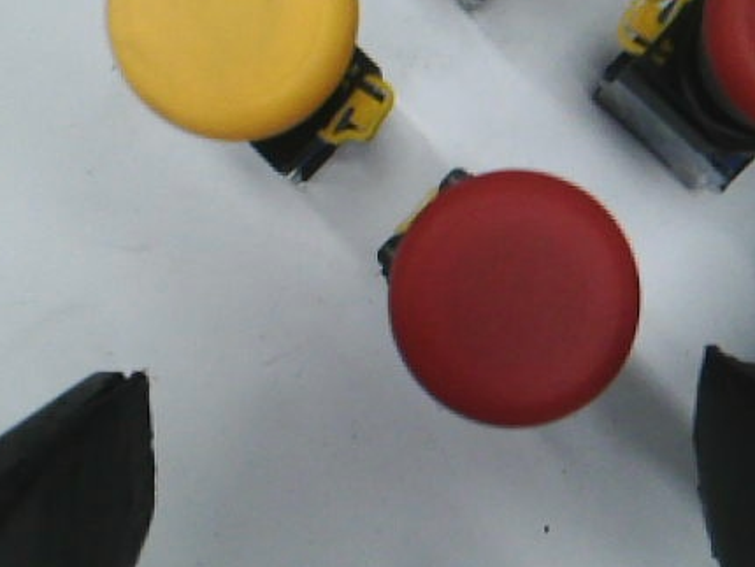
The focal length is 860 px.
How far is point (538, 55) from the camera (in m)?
0.20
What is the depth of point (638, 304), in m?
0.13
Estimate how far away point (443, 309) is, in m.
0.13
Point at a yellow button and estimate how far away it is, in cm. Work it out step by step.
Location: (232, 11)
Opposite edges: (107, 12), (359, 12)
Span in pixels = 359 - 107 = 252 px
Real span ≈ 3.7 cm
Distance from the camera = focal length × real span / span in pixels = 860 × 3.7 / 252 = 12.6 cm
